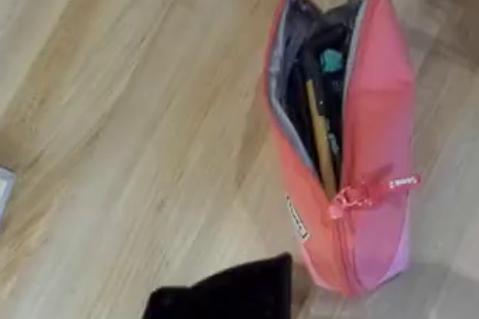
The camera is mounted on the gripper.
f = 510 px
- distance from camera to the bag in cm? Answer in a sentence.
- The photo places the bag at a depth of 34.9cm.
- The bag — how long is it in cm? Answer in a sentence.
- The maximum extent of the bag is roughly 21.9cm.
